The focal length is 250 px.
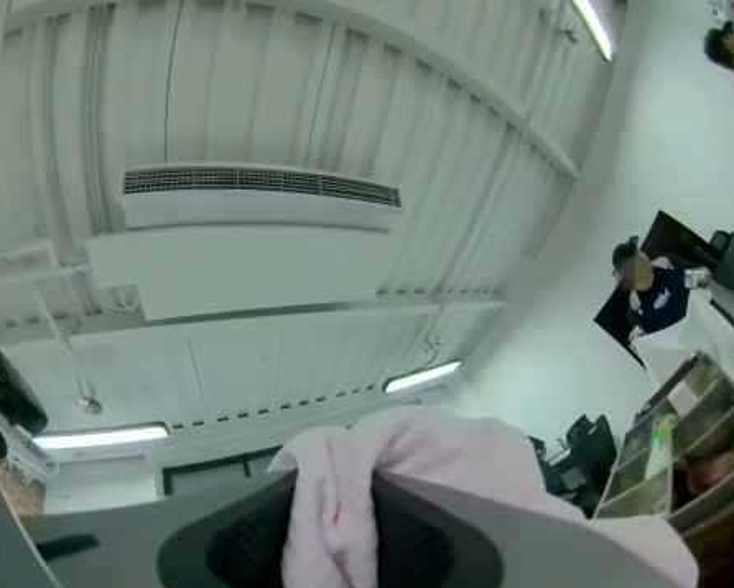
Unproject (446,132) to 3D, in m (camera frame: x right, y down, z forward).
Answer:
(0.600, -1.194, 1.716)

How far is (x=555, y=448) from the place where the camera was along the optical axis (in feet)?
8.035

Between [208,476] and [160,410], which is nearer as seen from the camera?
[160,410]

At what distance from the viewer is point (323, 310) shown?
1.810 meters

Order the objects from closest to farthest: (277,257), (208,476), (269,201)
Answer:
(269,201), (277,257), (208,476)

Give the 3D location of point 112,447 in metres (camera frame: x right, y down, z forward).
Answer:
(-2.572, 1.456, 1.431)

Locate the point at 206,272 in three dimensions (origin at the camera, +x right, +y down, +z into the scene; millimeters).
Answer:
(-799, -133, 1109)

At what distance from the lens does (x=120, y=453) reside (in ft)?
4.871

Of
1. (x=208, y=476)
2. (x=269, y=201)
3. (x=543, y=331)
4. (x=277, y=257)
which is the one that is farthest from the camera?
(x=543, y=331)

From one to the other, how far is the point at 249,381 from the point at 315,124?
2.152 metres

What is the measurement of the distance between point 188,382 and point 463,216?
9.493 ft

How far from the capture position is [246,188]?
3.299ft

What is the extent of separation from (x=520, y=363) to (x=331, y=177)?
127.38 inches

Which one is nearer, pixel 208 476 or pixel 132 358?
pixel 132 358

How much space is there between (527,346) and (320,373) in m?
2.680

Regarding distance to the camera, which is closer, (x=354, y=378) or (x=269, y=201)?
(x=269, y=201)

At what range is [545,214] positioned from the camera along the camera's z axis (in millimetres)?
2855

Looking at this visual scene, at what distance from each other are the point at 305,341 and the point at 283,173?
4.892ft

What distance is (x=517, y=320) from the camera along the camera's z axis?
3.135 m

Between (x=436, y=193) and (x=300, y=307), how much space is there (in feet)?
4.571

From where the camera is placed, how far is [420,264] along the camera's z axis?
2.326 metres

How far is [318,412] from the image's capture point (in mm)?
2761

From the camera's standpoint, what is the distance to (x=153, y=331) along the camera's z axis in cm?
120.6
